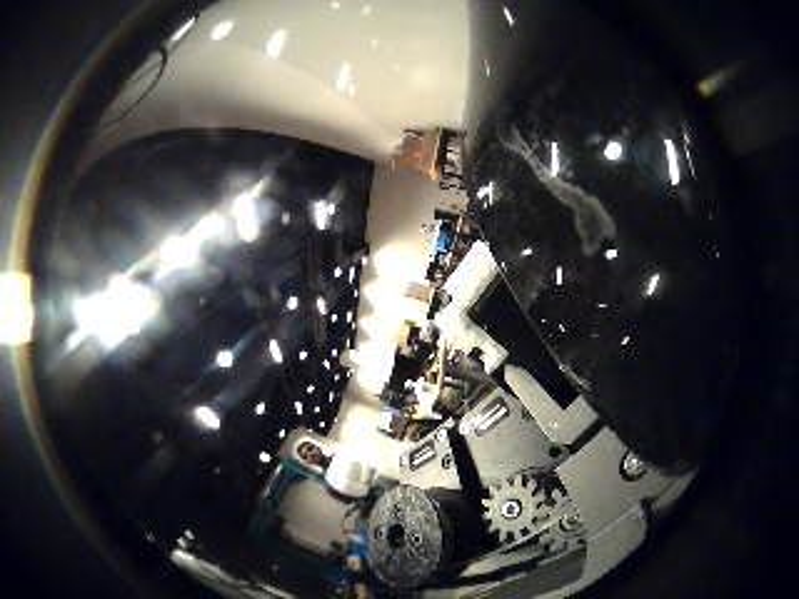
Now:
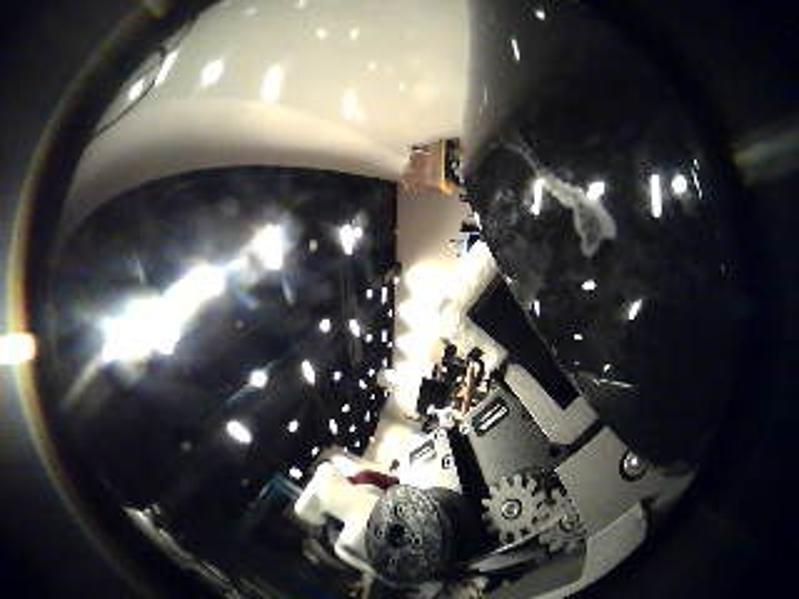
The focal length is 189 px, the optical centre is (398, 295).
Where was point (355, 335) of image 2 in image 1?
[321, 314]
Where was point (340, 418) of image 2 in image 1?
[305, 398]
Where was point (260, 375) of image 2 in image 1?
[227, 354]
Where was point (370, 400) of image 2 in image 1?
[334, 380]
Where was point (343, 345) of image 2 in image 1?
[308, 324]
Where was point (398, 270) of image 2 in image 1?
[366, 250]
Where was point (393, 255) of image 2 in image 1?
[363, 235]
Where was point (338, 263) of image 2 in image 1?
[308, 239]
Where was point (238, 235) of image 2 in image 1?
[211, 202]
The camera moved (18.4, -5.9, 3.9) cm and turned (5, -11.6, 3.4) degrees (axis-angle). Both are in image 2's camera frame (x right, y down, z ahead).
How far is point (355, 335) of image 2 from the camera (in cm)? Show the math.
Match in image 1: (321, 314)
Lens distortion: small
Corrected for the turn = (321, 314) rotated by (-5, 11.6, -3.4) degrees = (364, 333)
Parallax in x = 364 − 355 = 9 px, too small to triangulate
Depth ≈ 512.6 cm
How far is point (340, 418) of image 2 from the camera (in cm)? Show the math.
Match in image 1: (305, 398)
Lens distortion: too large to triangulate
Depth ≈ 495.5 cm
